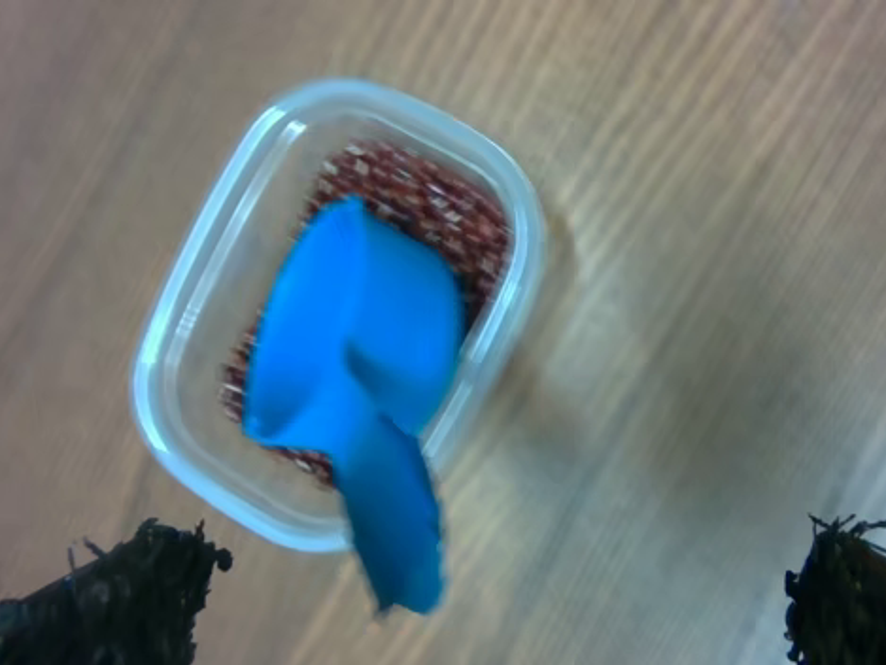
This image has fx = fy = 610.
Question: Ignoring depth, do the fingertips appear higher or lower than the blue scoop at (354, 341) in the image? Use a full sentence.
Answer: The fingertips are lower in the image.

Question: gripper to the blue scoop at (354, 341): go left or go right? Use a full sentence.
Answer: To reach the blue scoop at (354, 341), the hand has to go left.

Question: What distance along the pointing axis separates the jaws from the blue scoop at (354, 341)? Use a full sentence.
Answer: Along where the gripper points, the separation between its tips and the blue scoop at (354, 341) is 9.8 cm.

